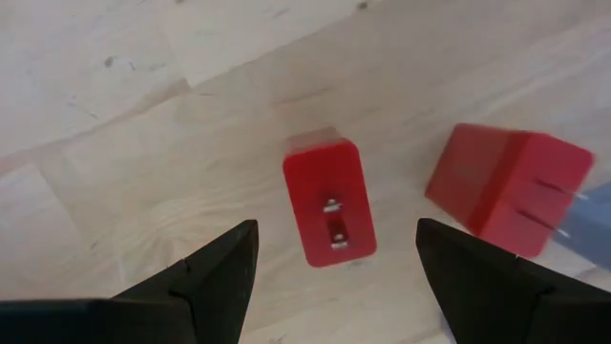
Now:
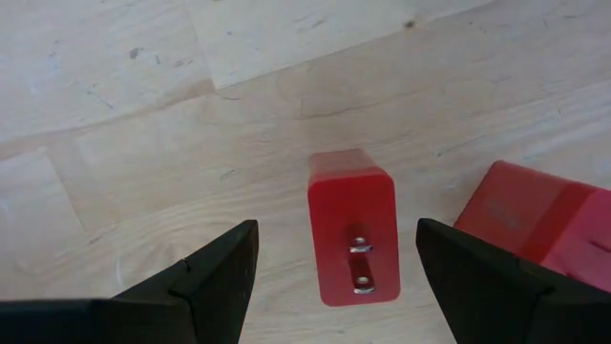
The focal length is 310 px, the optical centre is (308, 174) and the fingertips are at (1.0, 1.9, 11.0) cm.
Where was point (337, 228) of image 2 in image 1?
[312, 194]
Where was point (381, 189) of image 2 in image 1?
[347, 156]
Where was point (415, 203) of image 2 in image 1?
[390, 172]
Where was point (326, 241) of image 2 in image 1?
[304, 206]
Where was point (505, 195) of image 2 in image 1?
[465, 153]
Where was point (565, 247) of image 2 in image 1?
[514, 189]
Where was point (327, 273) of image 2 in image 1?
[309, 235]
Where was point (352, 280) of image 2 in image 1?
[331, 238]
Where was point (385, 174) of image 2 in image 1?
[349, 143]
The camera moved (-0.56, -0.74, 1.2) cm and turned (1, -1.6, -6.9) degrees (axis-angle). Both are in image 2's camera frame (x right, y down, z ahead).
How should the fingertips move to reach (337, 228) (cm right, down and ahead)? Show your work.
Match in image 1: (312, 194)
Lens distortion: small
Without the rotation = (312, 194) rotated by (-1, 1.6, 6.9) degrees = (318, 200)
Shift in y = 200 - 228 = -28 px
Pixels from centre = 200 - 174 = 26 px
Depth = (focal length * move down - pixels from centre * move ahead) / shift = (310 * (-0.74) - 26 * 1.2) / (-28) = (-229.4 - 31.2) / (-28) = -260.6 / (-28) = 9.3 cm
Right of the camera = (x - centre x) * depth / focal length = (337 - 308) * 9.3 / 310 = 0.9 cm
Down from the camera = (y - centre y) * depth / focal length = (228 - 174) * 9.3 / 310 = 1.6 cm
Offset = (right, down, depth) - fingertips = (0.9, 1.6, 9.3) - (1.0, 1.9, 11.0) = (-0.1, -0.3, -1.7) cm
Between the fingers? yes
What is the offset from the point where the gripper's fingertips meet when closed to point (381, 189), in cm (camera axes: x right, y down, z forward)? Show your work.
Match in image 1: (347, 156)
Lens distortion: small
Without the rotation = (347, 156) rotated by (-1, 1.6, 6.9) degrees = (357, 167)
Shift in x = 357 - 381 = -24 px
Pixels from centre = 357 - 308 = 49 px
Depth = (focal length * move right - pixels from centre * move ahead) / shift = (310 * (-0.56) - 49 * 1.2) / (-24) = (-173.6 - 58.8) / (-24) = -232.4 / (-24) = 9.7 cm
Right of the camera = (x - centre x) * depth / focal length = (381 - 308) * 9.7 / 310 = 2.3 cm
Down from the camera = (y - centre y) * depth / focal length = (189 - 174) * 9.7 / 310 = 0.5 cm
Offset = (right, down, depth) - fingertips = (2.3, 0.5, 9.7) - (1.0, 1.9, 11.0) = (1.3, -1.4, -1.3) cm
Between the fingers? maybe
